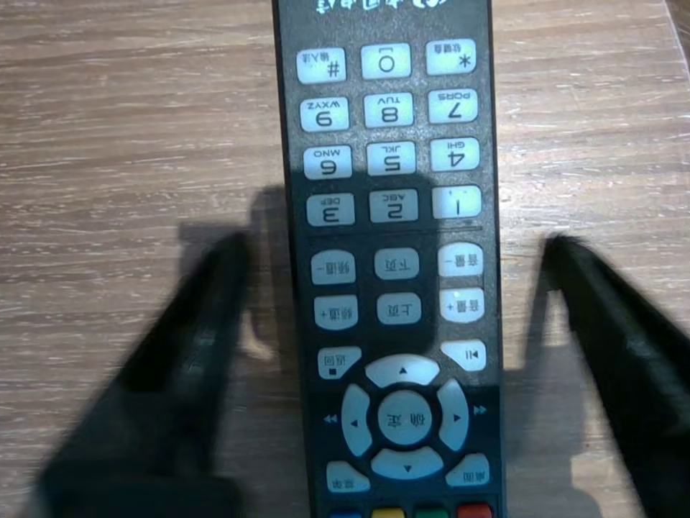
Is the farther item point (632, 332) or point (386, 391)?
point (386, 391)

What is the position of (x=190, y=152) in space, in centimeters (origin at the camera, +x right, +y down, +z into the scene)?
(-4.2, -2.9, 12.6)

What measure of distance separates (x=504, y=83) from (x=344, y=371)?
3.40 inches

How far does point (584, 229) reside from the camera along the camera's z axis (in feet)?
0.416

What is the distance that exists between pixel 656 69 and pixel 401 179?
7.9 centimetres

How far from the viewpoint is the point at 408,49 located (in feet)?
0.340

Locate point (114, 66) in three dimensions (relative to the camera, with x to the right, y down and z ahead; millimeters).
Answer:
(-63, -52, 125)

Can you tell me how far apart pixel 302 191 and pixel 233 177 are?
0.096 feet

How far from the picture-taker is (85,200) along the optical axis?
127 millimetres

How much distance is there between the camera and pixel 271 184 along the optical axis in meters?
0.126

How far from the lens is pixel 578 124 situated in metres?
0.125

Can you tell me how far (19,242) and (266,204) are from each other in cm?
7.0

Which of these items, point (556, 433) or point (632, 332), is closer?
point (632, 332)

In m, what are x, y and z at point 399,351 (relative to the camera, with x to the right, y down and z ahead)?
(0.013, 0.022, 0.108)

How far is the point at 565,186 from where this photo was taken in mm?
126

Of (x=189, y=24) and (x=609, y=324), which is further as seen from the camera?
(x=189, y=24)

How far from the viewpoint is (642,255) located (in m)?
0.127

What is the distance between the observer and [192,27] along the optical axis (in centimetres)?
12.4

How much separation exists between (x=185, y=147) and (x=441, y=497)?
0.365ft

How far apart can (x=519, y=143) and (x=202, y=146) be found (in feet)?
0.282

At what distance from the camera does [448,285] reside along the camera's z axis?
107 mm
